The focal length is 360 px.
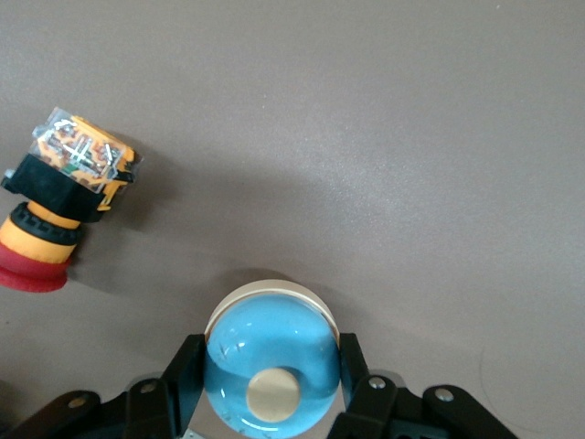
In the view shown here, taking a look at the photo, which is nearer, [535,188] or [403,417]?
[403,417]

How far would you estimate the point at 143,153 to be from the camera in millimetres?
177

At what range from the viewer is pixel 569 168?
0.626 ft

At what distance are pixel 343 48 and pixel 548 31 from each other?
0.11 meters

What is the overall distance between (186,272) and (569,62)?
0.23 meters

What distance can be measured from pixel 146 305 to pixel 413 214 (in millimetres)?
148

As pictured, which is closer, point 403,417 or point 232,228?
point 403,417

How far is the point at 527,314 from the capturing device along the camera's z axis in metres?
0.20

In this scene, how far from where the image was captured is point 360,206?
0.19m

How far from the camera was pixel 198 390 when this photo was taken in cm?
14.4

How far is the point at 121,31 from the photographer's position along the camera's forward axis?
170mm

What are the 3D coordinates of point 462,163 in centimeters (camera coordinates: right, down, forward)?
(8.9, -3.1, 18.7)

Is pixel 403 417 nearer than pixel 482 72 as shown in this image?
Yes

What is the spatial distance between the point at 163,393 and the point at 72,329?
0.10 metres

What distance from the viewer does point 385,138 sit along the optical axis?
18.3cm

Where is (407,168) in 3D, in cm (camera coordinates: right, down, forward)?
(5.9, -2.7, 18.6)

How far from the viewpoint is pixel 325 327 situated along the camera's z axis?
0.478 ft

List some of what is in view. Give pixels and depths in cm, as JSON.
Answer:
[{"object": "orange-and-red push button", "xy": [64, 203], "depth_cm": 15.0}, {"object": "bell", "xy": [272, 366], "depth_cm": 12.9}]
